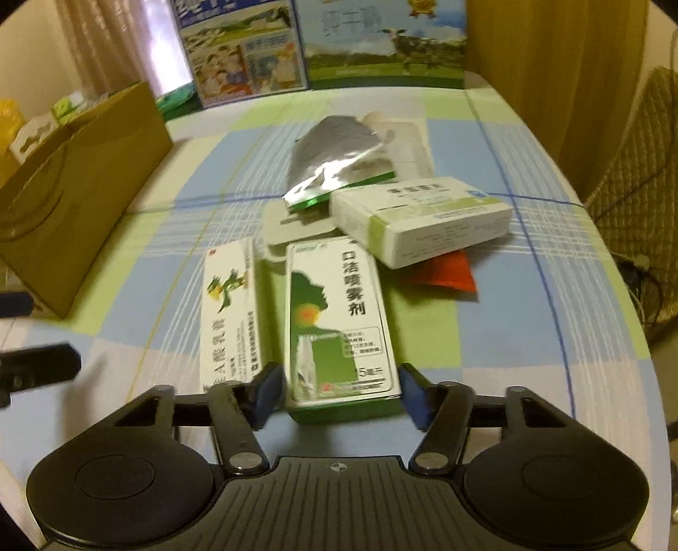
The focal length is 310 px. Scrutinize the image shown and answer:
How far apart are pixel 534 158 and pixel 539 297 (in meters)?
0.215

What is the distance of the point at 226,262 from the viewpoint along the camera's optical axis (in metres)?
0.219

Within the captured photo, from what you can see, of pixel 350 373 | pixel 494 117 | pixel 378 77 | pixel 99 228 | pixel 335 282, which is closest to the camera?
pixel 350 373

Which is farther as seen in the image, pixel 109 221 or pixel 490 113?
pixel 490 113

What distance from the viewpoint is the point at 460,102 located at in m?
0.407

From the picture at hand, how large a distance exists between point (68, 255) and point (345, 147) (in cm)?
30.4

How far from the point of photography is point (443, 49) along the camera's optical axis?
1.268 ft

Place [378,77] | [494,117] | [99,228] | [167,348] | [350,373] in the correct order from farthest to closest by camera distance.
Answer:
[378,77] > [494,117] > [99,228] > [167,348] > [350,373]

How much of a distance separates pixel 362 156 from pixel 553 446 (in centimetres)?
21.8

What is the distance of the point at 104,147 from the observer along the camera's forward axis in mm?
280

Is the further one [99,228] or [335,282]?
[99,228]

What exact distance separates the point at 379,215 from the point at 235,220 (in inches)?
6.54

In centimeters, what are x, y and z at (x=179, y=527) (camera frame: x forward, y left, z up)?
(3.6, 2.6, -3.8)

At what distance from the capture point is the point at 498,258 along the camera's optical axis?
8.87 inches

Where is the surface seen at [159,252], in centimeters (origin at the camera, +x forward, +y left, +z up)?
(27.9, 17.7, 4.0)

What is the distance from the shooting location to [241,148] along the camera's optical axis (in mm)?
381

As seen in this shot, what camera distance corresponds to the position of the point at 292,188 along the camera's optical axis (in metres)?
0.225

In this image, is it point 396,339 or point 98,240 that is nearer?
point 396,339

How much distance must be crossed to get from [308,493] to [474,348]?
0.538 ft

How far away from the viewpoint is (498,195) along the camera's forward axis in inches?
10.59

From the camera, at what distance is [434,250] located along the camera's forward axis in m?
0.188

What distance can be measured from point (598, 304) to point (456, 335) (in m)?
0.130

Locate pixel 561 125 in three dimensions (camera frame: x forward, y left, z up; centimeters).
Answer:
(55.9, -55.5, 41.7)
